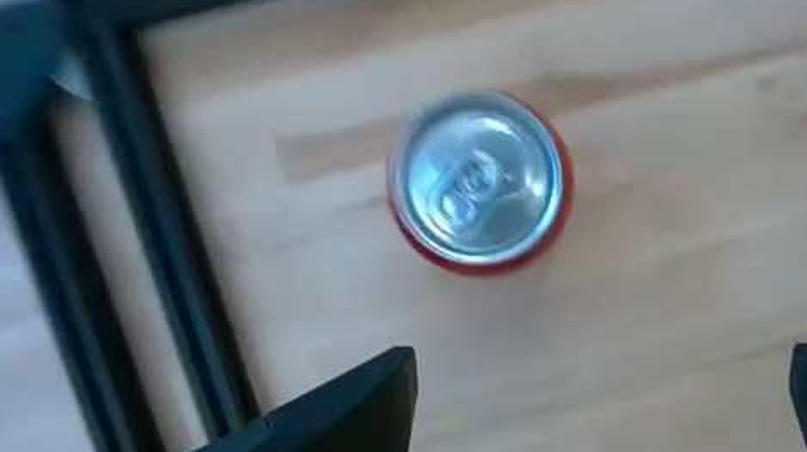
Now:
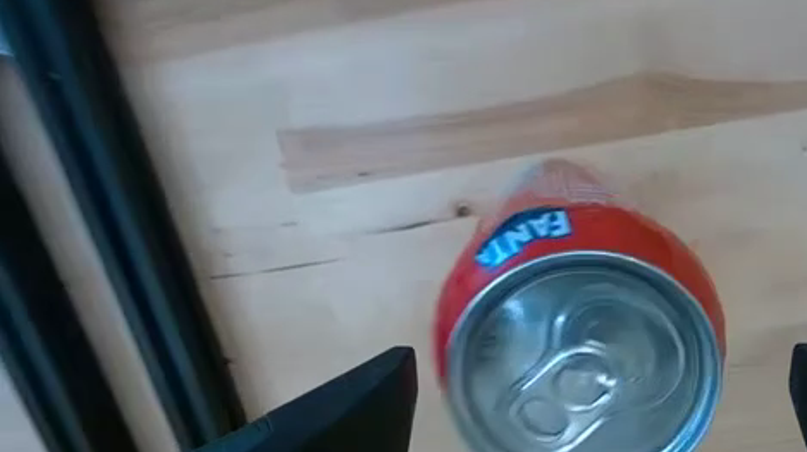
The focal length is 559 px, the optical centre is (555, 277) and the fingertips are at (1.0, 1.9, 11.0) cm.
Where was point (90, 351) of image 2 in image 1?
[121, 331]
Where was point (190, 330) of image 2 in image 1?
[206, 295]
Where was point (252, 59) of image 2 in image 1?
[260, 91]
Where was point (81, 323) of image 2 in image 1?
[118, 304]
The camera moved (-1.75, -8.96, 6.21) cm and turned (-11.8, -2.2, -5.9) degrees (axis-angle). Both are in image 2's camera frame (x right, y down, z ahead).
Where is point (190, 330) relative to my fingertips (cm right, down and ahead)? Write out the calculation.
Same point in image 1: (206, 295)
Lens distortion: small
With the camera's turn undone = (206, 295) rotated by (11.8, 2.2, 5.9) degrees = (234, 145)
Disparity in y = 145 - 330 = -185 px
Pixels from centre = 145 - 277 = -132 px
Depth = (focal length · move down - pixels from centre · move ahead) / disparity = (559 · (-8.96) - (-132) · 6.21) / (-185) = (-5008.64 - (-819.72)) / (-185) = -4188.92 / (-185) = 22.6 cm
Right of the camera ≈ -14.9 cm
Down from the camera ≈ 2.2 cm
Offset = (right, down, depth) - fingertips = (-14.9, 2.2, 22.6) - (1.0, 1.9, 11.0) = (-15.9, 0.3, 11.6) cm
Between the fingers? no
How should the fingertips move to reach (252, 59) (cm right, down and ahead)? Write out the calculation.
Same point in image 1: (260, 91)
Lens distortion: small
With the camera's turn undone = (260, 91) rotated by (11.8, 2.2, 5.9) degrees = (287, -75)
Disparity in y = -75 - 59 = -134 px
Pixels from centre = -75 - 277 = -352 px
Depth = (focal length · move down - pixels from centre · move ahead) / disparity = (559 · (-8.96) - (-352) · 6.21) / (-134) = (-5008.64 - (-2185.92)) / (-134) = -2822.72 / (-134) = 21.1 cm
Right of the camera ≈ -11.6 cm
Down from the camera ≈ -8.3 cm
Offset = (right, down, depth) - fingertips = (-11.6, -8.3, 21.1) - (1.0, 1.9, 11.0) = (-12.6, -10.2, 10.1) cm
Between the fingers? no
